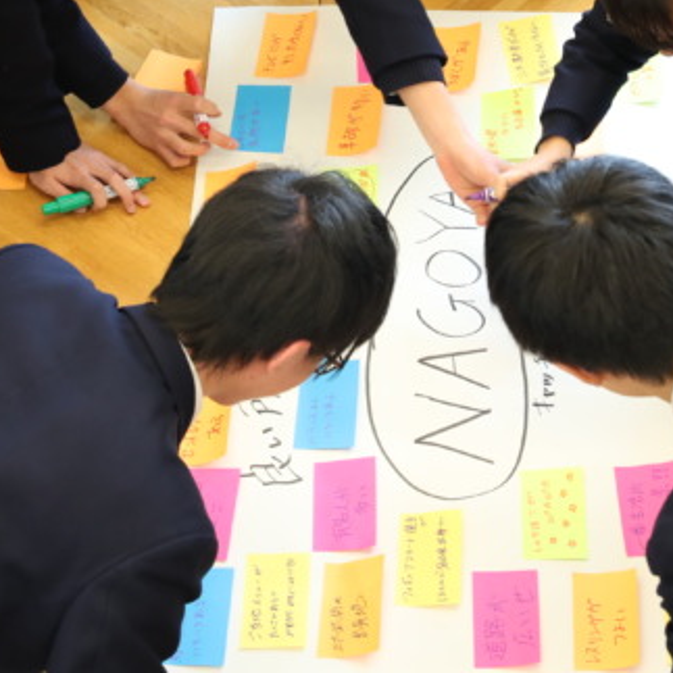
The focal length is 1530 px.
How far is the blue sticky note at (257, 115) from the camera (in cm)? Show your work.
Endpoints: (260, 85), (260, 152)
True span: about 8.3 cm
Span in pixels = 152 - 85 = 67 px
Depth = focal length * true span / span in pixels = 1530 * 8.3 / 67 = 189.5 cm
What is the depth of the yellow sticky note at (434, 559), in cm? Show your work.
Endpoints: (429, 511), (429, 608)
True span: about 9.5 cm
Span in pixels = 608 - 511 = 97 px
Depth = focal length * true span / span in pixels = 1530 * 9.5 / 97 = 149.8 cm
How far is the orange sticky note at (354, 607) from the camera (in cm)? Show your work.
Endpoints: (352, 560), (347, 658)
True span: about 9.4 cm
Span in pixels = sqrt((352 - 347)^2 + (658 - 560)^2) = 98 px
Depth = focal length * true span / span in pixels = 1530 * 9.4 / 98 = 146.8 cm
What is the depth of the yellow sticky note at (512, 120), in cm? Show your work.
Endpoints: (511, 87), (511, 162)
True span: about 9.1 cm
Span in pixels = 162 - 87 = 75 px
Depth = focal length * true span / span in pixels = 1530 * 9.1 / 75 = 185.6 cm
